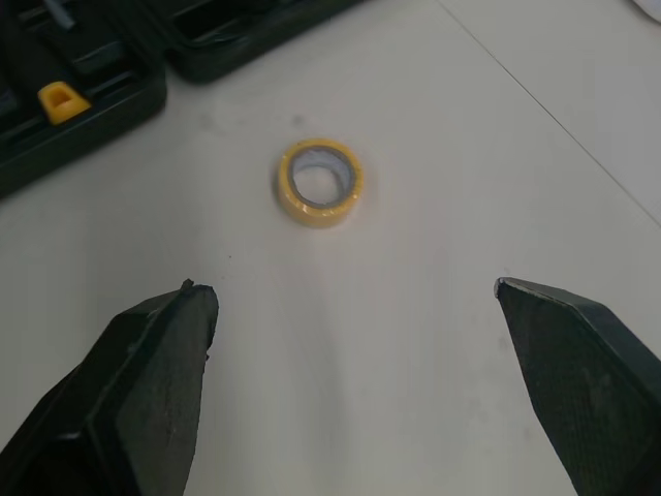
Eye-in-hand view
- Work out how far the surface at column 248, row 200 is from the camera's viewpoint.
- 210 mm
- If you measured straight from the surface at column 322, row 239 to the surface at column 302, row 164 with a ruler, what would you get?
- 42 mm
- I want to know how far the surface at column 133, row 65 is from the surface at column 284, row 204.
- 105 mm
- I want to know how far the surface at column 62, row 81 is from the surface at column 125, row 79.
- 28 mm
